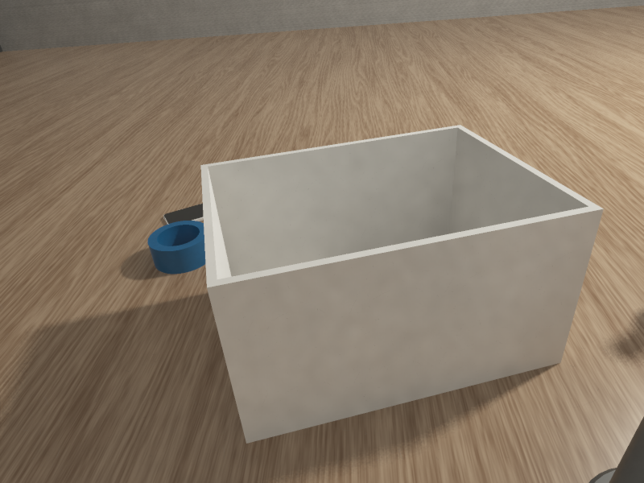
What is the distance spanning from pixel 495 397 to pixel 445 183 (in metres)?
0.349

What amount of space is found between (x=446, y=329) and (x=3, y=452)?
524mm

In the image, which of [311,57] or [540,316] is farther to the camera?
[311,57]

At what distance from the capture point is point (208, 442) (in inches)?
20.69

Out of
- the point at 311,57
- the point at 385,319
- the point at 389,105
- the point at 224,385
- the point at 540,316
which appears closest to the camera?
the point at 385,319

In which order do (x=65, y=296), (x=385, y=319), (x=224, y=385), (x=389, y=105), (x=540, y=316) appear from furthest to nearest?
(x=389, y=105) > (x=65, y=296) > (x=224, y=385) > (x=540, y=316) > (x=385, y=319)

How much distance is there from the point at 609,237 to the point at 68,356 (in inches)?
35.48

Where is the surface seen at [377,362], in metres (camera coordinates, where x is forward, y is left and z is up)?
(0.506, -0.061, -0.132)

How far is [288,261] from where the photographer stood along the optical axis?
29.98 inches

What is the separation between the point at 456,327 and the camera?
1.666 ft

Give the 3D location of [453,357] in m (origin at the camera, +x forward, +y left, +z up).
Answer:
(0.532, -0.151, -0.134)

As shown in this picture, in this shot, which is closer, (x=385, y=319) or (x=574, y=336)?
(x=385, y=319)

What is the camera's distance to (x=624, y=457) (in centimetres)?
36.1

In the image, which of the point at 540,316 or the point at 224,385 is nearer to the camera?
the point at 540,316

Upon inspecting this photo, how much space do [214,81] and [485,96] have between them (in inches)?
47.75

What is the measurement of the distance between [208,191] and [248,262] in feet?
0.639

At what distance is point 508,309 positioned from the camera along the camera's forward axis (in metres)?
0.513

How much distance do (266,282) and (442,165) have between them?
17.07 inches

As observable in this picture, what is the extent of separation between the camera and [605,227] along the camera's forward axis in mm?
848

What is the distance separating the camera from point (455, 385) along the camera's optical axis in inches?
21.98

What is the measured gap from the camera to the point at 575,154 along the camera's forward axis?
1.140 meters

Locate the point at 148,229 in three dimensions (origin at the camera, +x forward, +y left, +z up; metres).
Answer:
(0.970, 0.363, 0.026)

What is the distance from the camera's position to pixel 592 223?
47.8 cm
